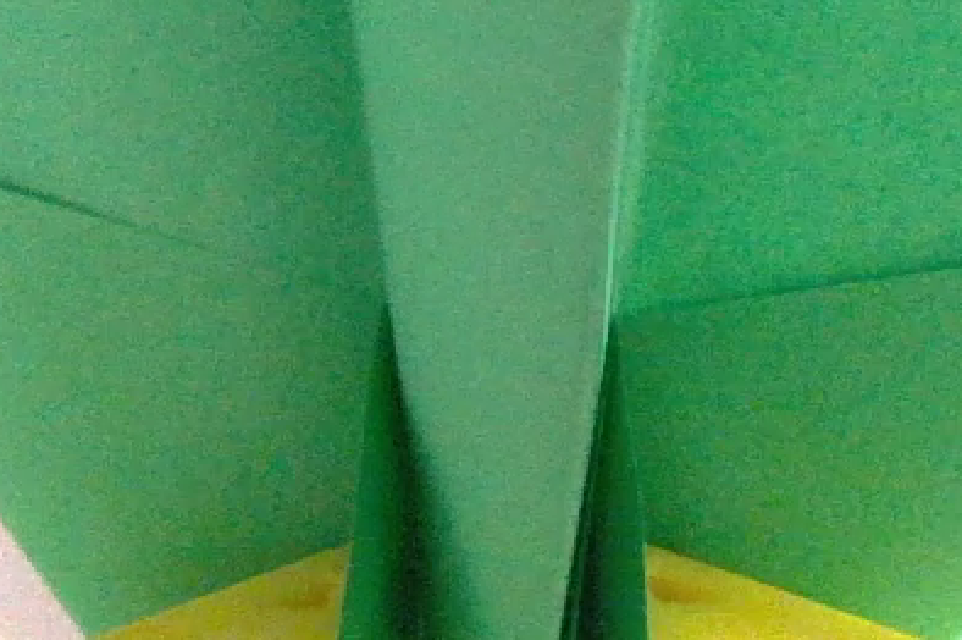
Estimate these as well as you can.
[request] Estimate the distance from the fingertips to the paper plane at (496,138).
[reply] 44 mm
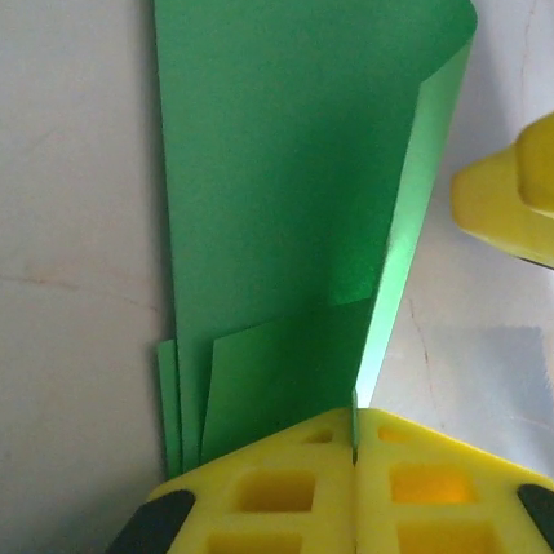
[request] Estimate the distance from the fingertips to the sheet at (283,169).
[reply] 51 mm
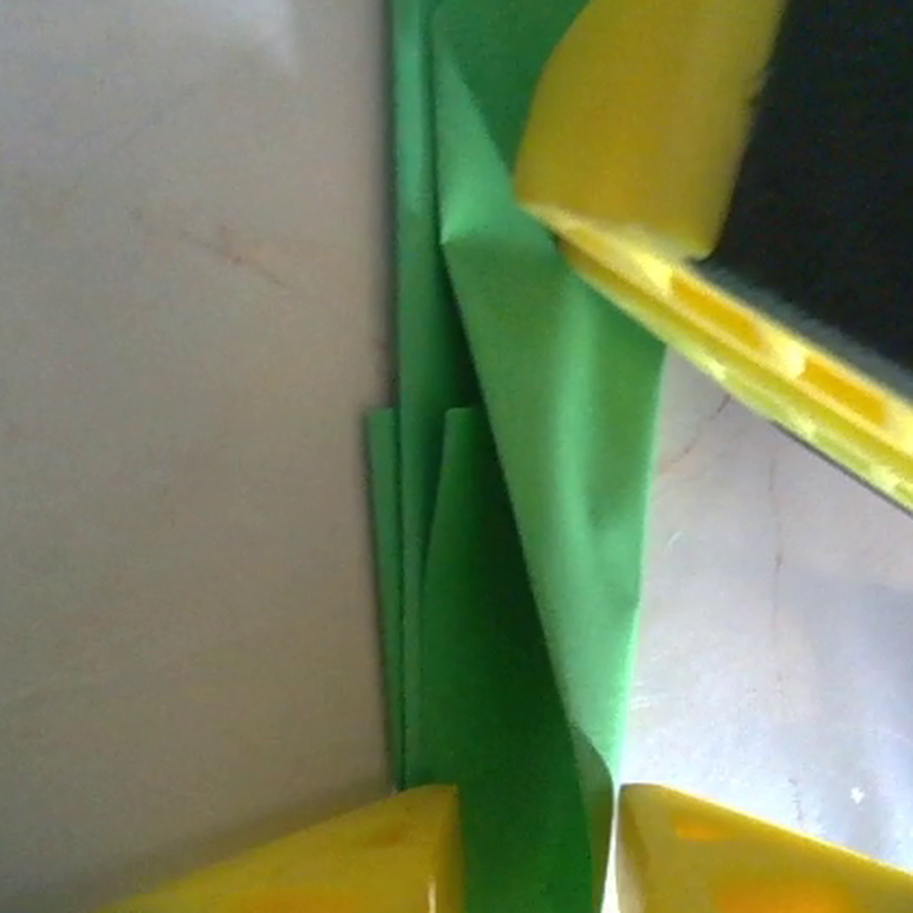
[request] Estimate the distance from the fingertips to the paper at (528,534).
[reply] 32 mm
